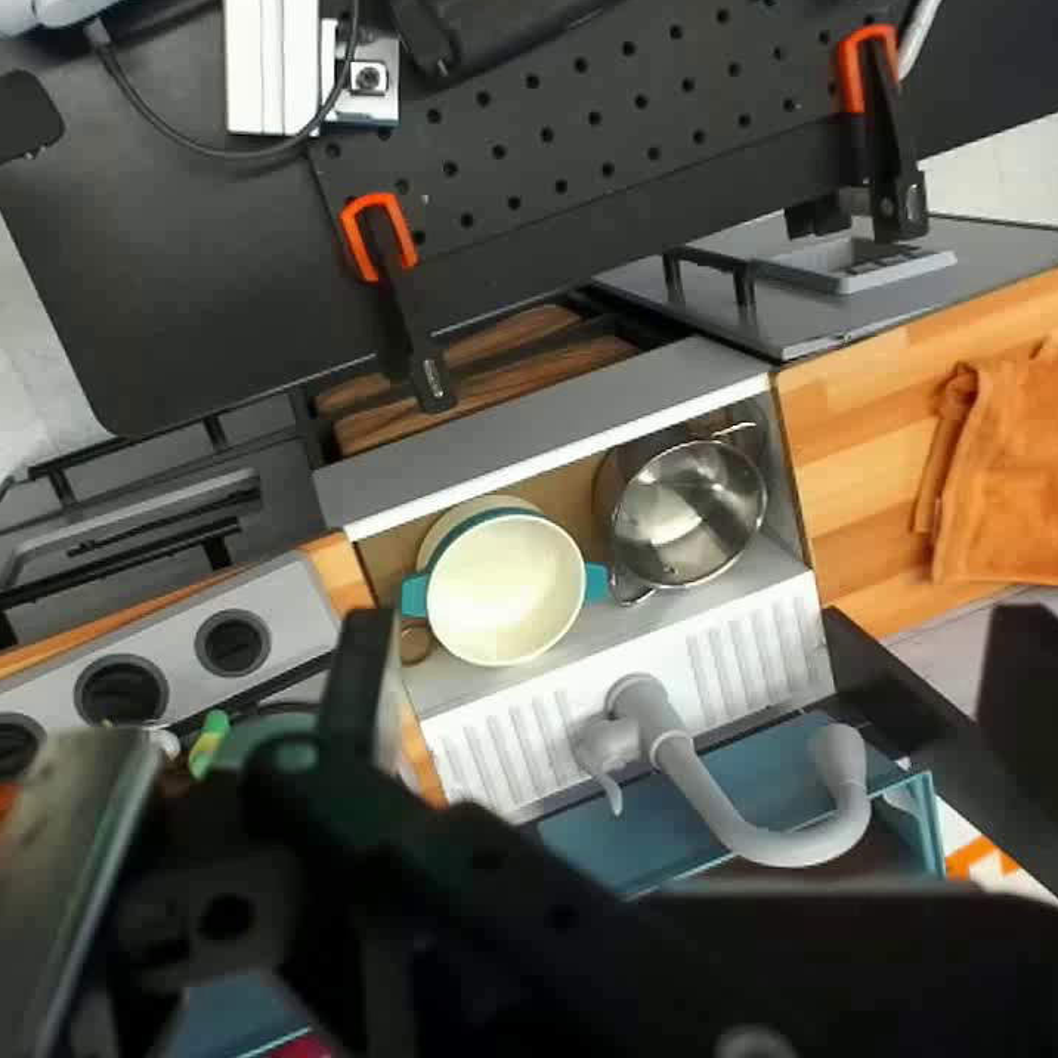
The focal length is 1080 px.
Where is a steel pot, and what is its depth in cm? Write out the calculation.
Location: (690, 512)
Edge pixels: (601, 526), (765, 490)
Size in the image = √((765 - 601)² + (526 - 490)²) = 168 px
Physical size ≈ 13.5 cm
Distance from the camera = focal length · physical size / size in the image = 1080 · 13.5 / 168 = 86.8 cm
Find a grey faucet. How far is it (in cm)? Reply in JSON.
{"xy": [678, 754], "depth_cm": 77.7}
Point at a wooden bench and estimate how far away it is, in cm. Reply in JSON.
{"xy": [854, 454], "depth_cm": 81.2}
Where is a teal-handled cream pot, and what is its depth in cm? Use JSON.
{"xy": [506, 590], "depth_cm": 84.9}
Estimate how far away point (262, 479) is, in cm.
99.6
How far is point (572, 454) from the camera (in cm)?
81.5
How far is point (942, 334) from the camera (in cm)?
80.0
